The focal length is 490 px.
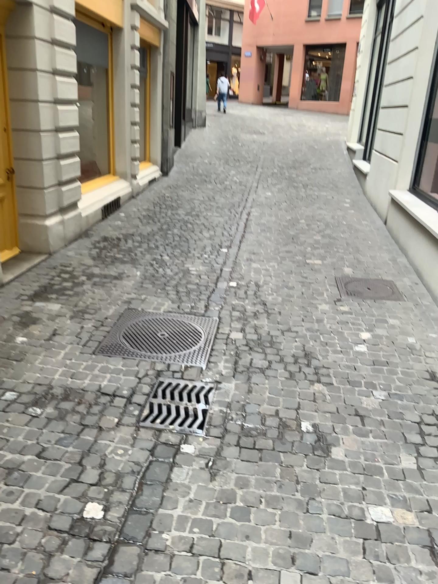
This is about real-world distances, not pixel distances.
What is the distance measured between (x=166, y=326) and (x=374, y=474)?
2.02 meters

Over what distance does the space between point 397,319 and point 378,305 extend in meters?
0.30

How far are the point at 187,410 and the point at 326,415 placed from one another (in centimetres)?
82

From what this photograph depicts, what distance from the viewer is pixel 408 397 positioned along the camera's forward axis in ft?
10.1

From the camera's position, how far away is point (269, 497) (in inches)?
88.0

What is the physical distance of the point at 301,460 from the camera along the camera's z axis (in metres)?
2.49

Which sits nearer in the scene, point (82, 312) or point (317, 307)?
point (82, 312)

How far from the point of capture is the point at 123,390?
3.07 meters

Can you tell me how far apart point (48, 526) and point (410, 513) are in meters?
1.57

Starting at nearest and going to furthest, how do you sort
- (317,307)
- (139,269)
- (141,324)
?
(141,324) → (317,307) → (139,269)

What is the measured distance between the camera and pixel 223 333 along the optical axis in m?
3.88

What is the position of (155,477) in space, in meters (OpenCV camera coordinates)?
(-0.30, 0.92, 2.34)

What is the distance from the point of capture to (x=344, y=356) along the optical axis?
141 inches

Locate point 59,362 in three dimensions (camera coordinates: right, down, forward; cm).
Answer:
(-108, 53, 331)

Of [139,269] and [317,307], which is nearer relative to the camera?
[317,307]

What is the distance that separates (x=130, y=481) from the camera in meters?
2.29

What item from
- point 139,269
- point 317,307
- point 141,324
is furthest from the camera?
point 139,269

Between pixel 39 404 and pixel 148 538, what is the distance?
47.3 inches

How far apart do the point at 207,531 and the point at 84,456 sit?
2.53ft

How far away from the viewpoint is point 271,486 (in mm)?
2314

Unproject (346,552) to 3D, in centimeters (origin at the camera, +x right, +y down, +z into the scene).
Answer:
(51, 106, 194)

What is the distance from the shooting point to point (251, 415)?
9.41 ft
